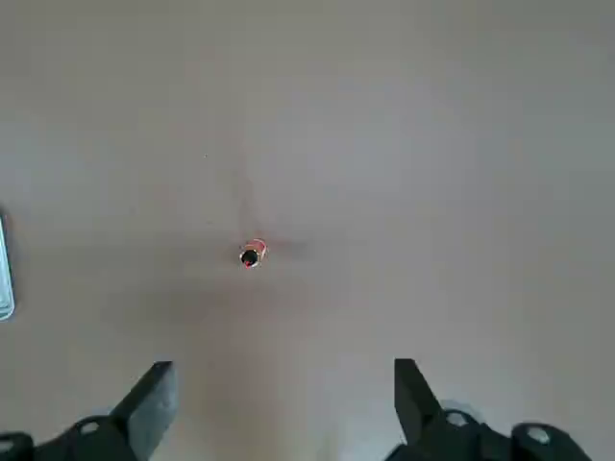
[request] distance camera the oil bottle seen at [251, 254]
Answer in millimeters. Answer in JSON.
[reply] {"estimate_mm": 563}
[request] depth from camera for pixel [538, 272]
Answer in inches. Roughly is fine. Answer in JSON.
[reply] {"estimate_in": 26}
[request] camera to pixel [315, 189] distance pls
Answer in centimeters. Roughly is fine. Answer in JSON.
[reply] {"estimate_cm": 64}
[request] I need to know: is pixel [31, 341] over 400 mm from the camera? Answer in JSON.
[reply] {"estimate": true}
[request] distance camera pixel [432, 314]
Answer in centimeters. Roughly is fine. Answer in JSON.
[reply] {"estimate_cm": 66}
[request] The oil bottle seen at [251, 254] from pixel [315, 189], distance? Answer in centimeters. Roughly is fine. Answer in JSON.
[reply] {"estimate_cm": 16}
